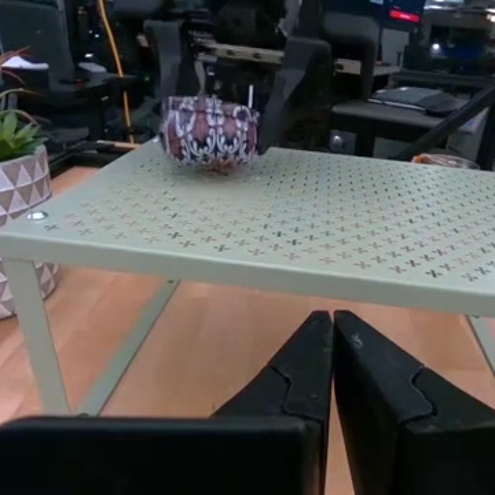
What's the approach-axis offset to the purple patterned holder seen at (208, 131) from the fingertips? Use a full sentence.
For the fingertips to be even with the purple patterned holder seen at (208, 131), the arm must advance 16.3 centimetres.

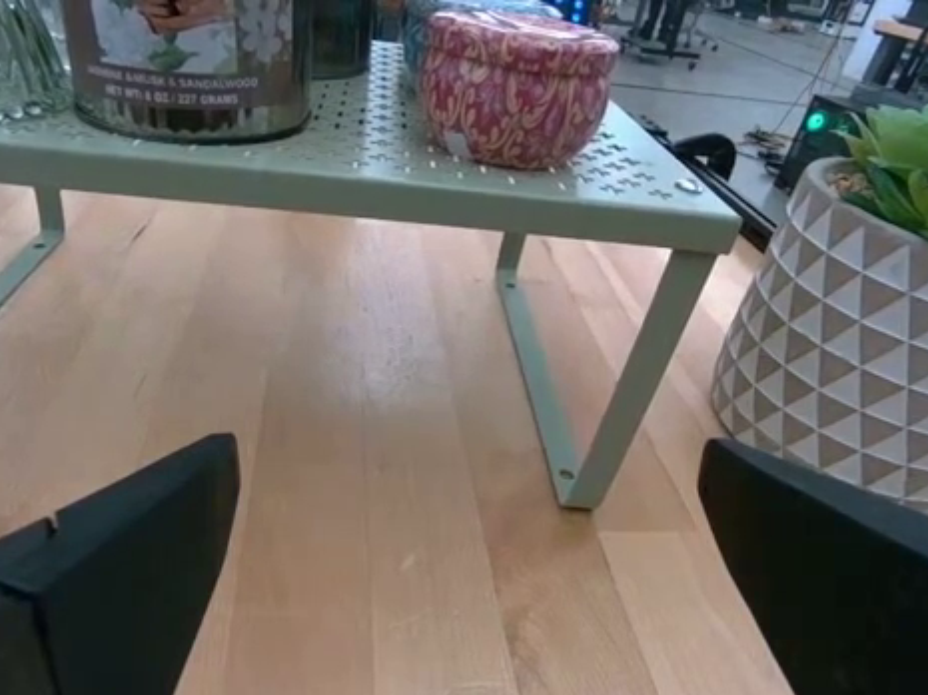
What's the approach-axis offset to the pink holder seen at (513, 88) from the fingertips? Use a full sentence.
For the fingertips to be even with the pink holder seen at (513, 88), the arm must advance 10.8 centimetres.

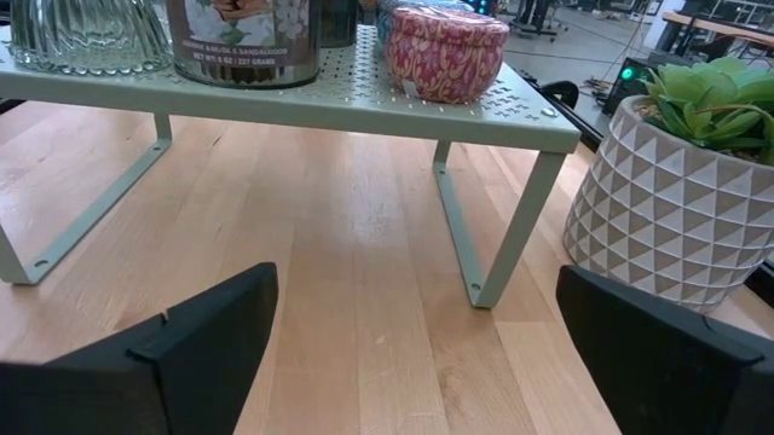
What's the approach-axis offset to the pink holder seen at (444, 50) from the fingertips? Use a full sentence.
For the fingertips to be even with the pink holder seen at (444, 50), the arm must advance 10.7 centimetres.

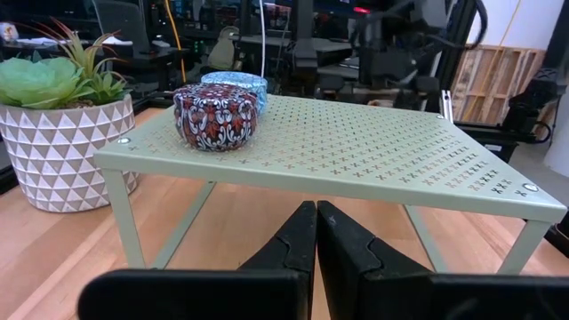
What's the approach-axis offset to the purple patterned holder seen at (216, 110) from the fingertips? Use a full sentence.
For the fingertips to be even with the purple patterned holder seen at (216, 110), the arm must advance 8.6 centimetres.

